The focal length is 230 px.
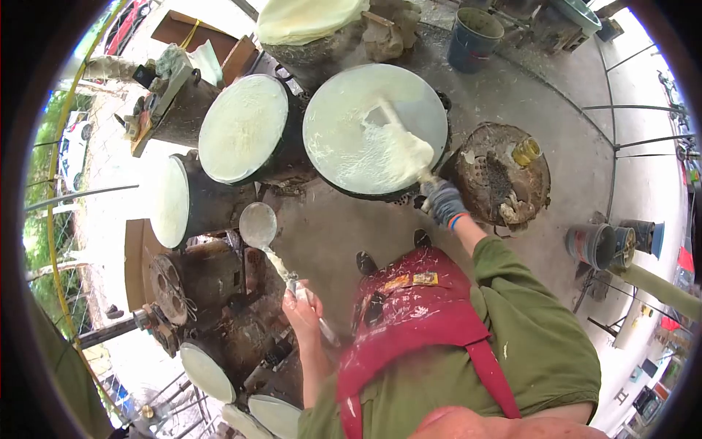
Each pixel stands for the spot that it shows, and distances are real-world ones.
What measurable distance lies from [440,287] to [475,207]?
326mm

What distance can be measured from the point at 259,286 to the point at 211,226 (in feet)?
2.532

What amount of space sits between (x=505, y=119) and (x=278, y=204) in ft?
5.543

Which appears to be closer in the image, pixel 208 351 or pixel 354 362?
pixel 354 362

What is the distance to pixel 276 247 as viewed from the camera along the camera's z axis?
1451 mm

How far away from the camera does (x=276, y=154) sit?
59.8cm

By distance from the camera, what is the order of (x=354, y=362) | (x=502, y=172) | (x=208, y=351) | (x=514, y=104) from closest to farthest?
(x=354, y=362) → (x=502, y=172) → (x=208, y=351) → (x=514, y=104)

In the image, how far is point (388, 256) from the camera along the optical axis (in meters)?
1.454

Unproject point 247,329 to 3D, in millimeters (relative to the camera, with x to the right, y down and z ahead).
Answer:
(-670, 540, 1058)

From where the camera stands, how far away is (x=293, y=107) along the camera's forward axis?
0.577 meters

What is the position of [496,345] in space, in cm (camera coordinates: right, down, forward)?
(15.2, 13.1, 20.8)

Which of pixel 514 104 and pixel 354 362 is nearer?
pixel 354 362

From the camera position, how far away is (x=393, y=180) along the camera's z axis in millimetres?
556

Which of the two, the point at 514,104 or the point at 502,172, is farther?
the point at 514,104

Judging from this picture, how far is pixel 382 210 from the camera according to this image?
1394 mm

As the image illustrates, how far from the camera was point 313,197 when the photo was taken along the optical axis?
1.389 metres

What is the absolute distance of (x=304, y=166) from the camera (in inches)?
33.95

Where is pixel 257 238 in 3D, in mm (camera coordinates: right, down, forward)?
(-233, 10, 443)

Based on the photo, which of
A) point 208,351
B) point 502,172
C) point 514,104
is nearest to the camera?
point 502,172

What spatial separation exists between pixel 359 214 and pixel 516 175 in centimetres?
93.9

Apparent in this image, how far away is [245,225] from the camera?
415 mm

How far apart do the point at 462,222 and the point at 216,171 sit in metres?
0.729

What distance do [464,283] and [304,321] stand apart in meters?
0.397
